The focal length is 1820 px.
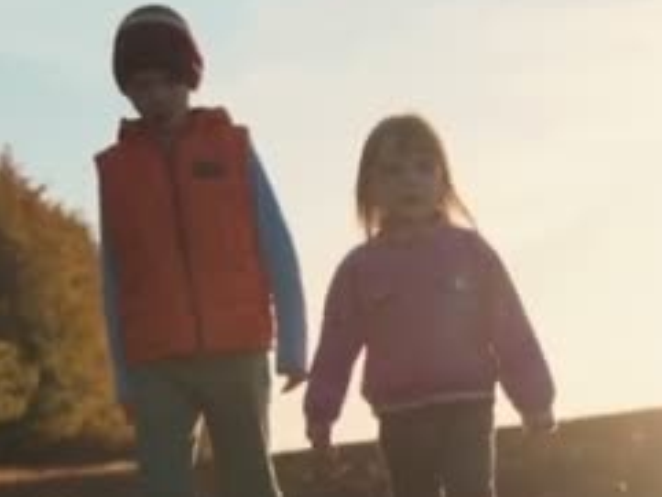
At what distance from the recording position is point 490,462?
788cm

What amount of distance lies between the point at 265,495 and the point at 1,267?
50.0m

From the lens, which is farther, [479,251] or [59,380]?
[59,380]

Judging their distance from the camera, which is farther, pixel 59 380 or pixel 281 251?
pixel 59 380

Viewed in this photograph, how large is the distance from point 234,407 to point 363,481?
346 inches

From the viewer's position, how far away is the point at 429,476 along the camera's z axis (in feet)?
25.9

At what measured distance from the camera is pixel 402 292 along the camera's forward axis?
7.85 metres

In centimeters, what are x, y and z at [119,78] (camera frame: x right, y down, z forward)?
(-89, -72, 762)

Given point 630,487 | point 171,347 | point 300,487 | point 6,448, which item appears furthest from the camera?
point 6,448

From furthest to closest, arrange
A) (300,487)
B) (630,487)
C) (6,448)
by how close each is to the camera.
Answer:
(6,448) → (300,487) → (630,487)

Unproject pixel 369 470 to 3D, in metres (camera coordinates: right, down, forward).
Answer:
(0.37, 2.16, 17.63)

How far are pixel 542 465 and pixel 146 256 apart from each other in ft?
27.7

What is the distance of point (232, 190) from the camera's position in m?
7.48

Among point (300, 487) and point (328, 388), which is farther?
point (300, 487)

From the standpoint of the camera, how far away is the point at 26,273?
57.0 m

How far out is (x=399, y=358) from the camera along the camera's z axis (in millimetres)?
7794

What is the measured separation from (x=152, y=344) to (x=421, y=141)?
1.48 meters

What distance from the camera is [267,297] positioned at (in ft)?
24.8

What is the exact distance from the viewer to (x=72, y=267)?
6141cm

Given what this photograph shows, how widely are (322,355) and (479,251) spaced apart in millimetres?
828

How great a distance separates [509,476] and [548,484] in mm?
785

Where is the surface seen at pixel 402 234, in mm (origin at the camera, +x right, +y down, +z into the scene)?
(308, -59, 7908)

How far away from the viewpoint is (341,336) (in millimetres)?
8043
